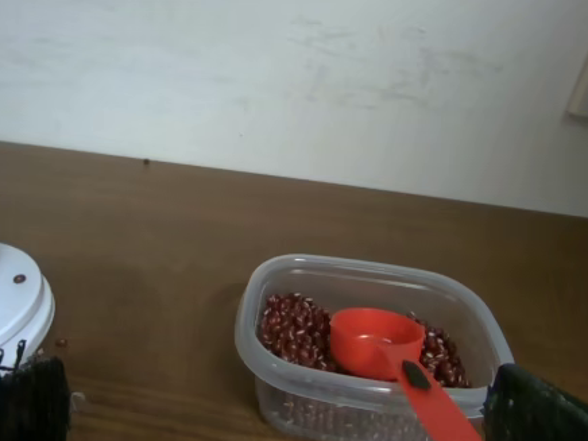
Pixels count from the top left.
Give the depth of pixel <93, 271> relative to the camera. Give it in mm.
388 millimeters
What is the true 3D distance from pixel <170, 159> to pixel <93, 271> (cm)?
27.5 centimeters
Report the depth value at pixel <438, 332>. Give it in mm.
308 millimeters
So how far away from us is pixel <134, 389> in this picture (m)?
0.287 meters
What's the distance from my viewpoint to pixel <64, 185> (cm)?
52.6 centimeters
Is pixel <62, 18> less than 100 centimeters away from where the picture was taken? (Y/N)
Y
